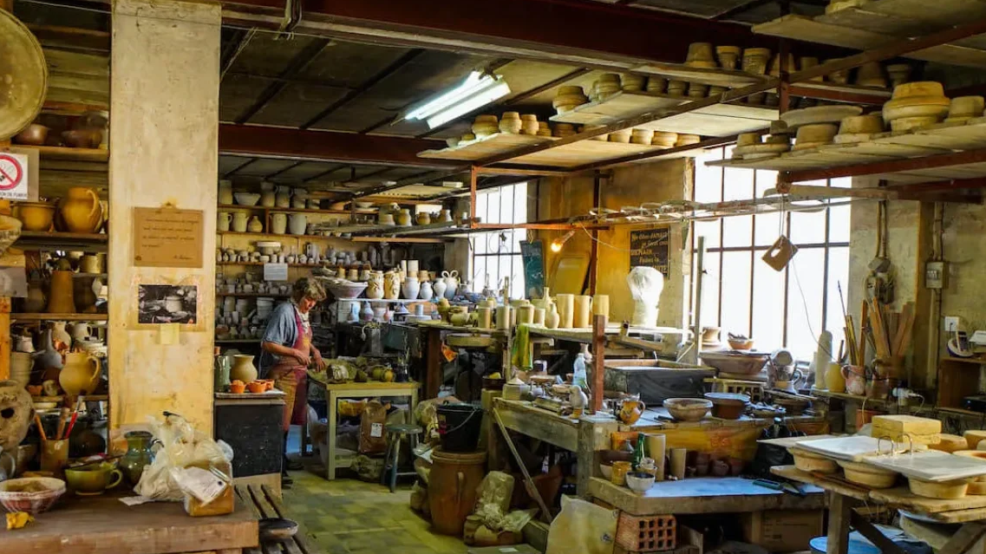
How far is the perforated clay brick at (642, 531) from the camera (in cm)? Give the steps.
Opposite edges: (615, 531), (677, 535)
Real size ≈ 35.6 cm
Apparent size = √((677 − 615)² + (535 − 531)²) = 62 px
Focal length ≈ 840 px
Depth = focal length × real size / apparent size = 840 × 35.6 / 62 = 482.3 cm
